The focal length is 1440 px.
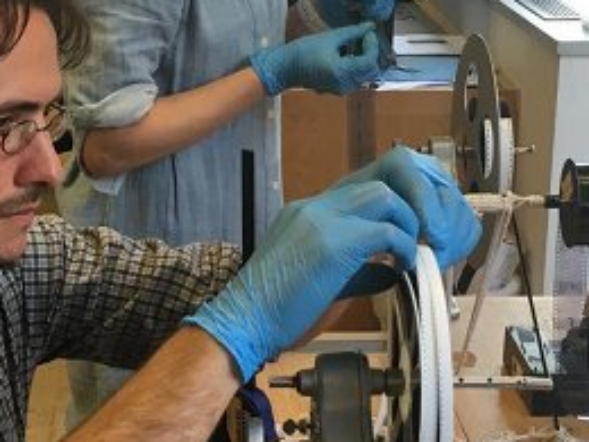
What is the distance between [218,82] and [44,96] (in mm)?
702

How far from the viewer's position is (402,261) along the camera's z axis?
1200mm

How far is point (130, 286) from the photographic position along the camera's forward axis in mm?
1476

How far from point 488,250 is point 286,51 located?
377 mm

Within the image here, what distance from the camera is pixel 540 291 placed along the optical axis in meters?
2.68

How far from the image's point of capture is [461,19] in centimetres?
405

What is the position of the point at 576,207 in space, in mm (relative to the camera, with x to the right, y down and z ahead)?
(315, -16, 1628)

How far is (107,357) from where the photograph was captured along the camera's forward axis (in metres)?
1.51

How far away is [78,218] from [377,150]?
1.49 m

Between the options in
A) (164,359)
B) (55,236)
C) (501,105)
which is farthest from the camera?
(501,105)

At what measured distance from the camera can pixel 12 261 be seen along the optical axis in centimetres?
122

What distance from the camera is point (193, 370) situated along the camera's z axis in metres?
1.09

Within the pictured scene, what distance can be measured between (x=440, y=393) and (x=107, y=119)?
0.86 meters

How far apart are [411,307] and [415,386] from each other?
0.08m

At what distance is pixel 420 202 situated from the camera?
131 cm

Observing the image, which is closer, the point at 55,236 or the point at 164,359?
the point at 164,359

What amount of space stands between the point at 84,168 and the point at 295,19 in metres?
0.89

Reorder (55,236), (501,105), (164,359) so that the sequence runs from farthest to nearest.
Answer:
(501,105)
(55,236)
(164,359)

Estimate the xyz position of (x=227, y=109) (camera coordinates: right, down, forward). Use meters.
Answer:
(-0.09, -0.14, 1.87)

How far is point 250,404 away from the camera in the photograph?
1.34m

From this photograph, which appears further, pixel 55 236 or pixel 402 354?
pixel 55 236

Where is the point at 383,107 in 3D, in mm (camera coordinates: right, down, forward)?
(203, -259, 3292)
